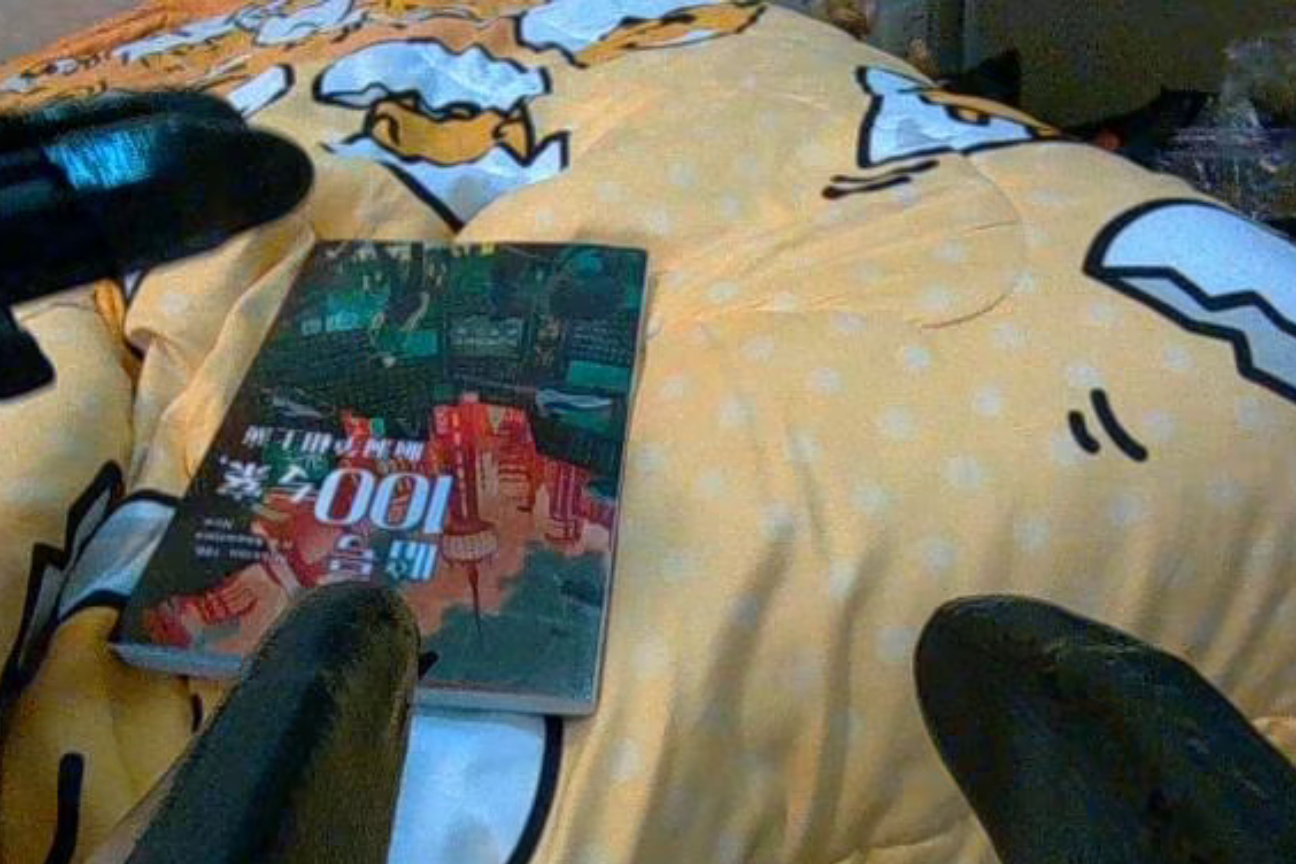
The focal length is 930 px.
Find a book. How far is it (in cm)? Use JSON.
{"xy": [421, 435], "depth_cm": 32.1}
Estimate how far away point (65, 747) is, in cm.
25.1
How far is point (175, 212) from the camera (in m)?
0.206
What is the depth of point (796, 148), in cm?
42.4
